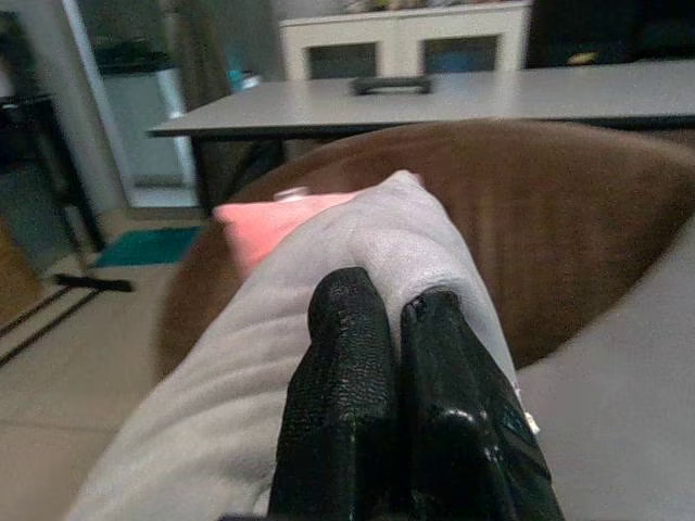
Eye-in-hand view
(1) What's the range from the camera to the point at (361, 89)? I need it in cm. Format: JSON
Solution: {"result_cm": 108.3}
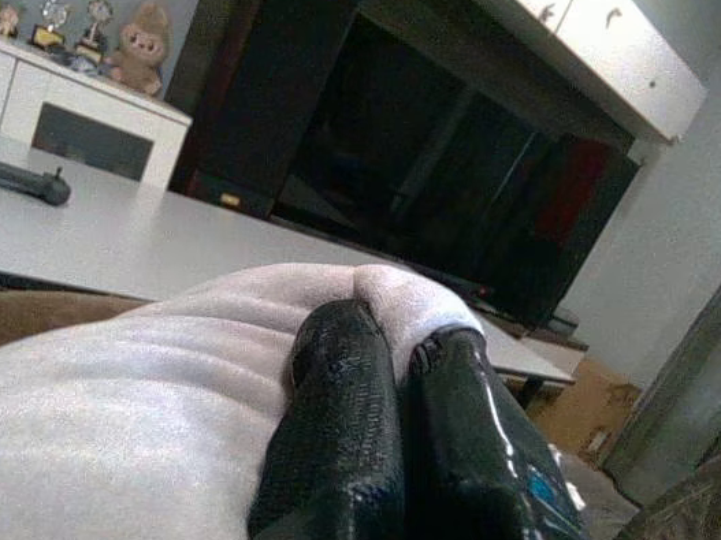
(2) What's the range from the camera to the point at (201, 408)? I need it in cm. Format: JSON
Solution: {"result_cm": 7.5}
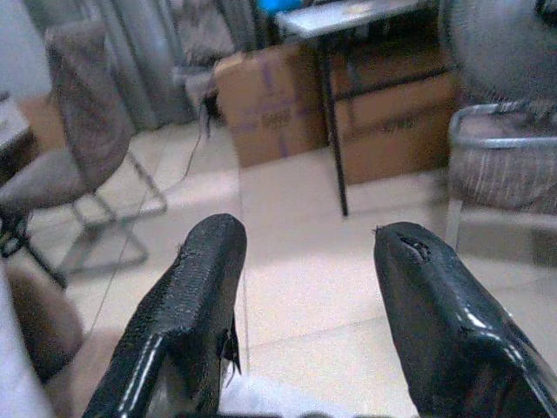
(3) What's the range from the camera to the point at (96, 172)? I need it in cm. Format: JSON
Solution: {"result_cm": 125.7}
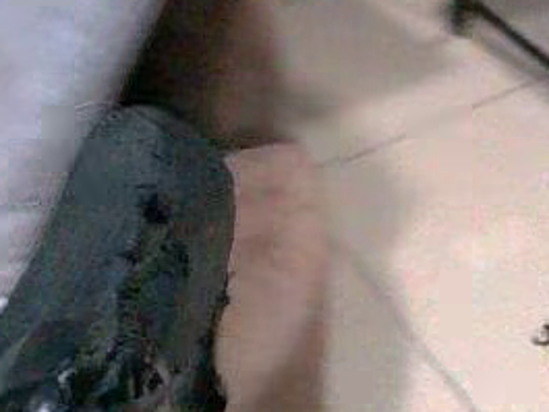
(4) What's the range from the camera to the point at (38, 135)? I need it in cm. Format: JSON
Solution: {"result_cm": 63.6}
